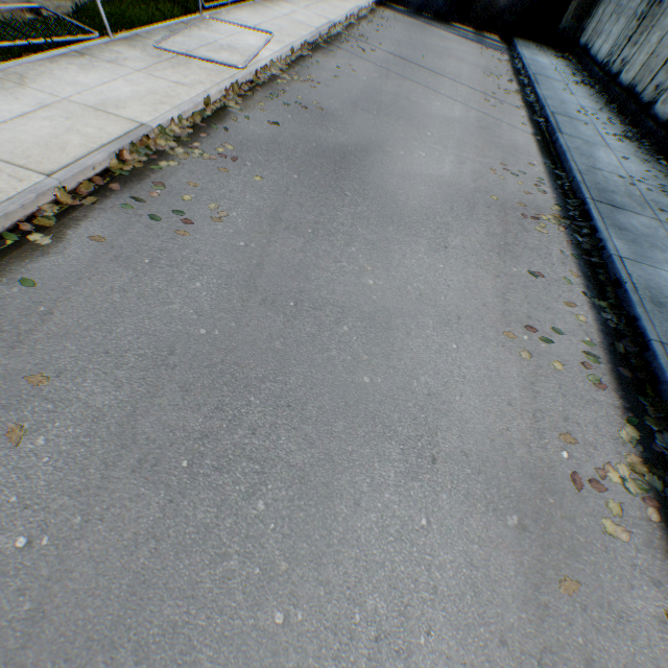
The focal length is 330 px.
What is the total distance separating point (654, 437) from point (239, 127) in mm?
7616

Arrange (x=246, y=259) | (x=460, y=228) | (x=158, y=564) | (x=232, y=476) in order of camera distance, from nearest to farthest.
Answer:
1. (x=158, y=564)
2. (x=232, y=476)
3. (x=246, y=259)
4. (x=460, y=228)

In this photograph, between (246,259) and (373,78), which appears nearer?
(246,259)

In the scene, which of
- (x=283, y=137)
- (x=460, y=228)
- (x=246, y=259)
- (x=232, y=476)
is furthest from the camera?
(x=283, y=137)

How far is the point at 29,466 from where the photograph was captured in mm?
2387

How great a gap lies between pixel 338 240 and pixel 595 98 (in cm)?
1449

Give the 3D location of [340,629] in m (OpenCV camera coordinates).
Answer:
(0.04, 1.91, 2.15)

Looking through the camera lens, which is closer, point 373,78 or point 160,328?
point 160,328

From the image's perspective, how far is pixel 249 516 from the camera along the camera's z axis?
244cm

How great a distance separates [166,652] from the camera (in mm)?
1949

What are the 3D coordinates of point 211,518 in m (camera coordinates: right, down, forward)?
(-0.88, 1.32, 2.39)

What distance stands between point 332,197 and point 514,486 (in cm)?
452

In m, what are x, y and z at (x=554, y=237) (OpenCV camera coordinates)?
(3.85, -1.68, 5.82)

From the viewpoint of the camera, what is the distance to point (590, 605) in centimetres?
249

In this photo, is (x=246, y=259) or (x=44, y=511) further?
(x=246, y=259)

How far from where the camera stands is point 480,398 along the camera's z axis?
3.46 m

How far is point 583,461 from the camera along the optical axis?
3.22 meters

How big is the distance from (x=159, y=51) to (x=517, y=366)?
31.0ft

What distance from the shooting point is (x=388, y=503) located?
2.67 metres

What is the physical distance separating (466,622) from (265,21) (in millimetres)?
14796

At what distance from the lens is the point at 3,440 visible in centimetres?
245

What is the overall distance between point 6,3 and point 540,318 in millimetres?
12584

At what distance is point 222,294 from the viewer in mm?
3678
